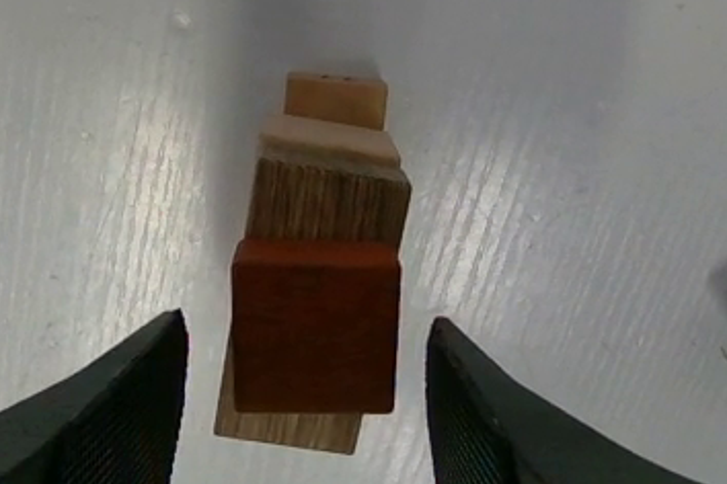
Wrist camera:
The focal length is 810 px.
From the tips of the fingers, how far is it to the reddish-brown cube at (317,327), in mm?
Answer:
8 mm.
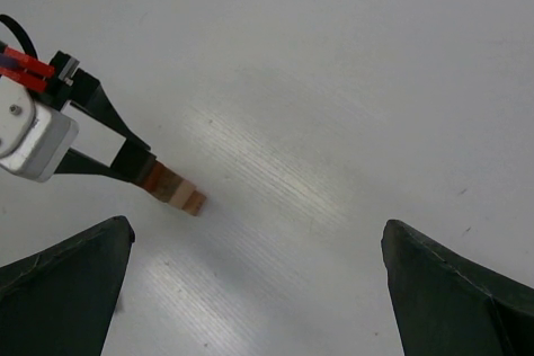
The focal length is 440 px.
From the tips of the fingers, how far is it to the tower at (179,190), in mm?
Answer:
299 mm.
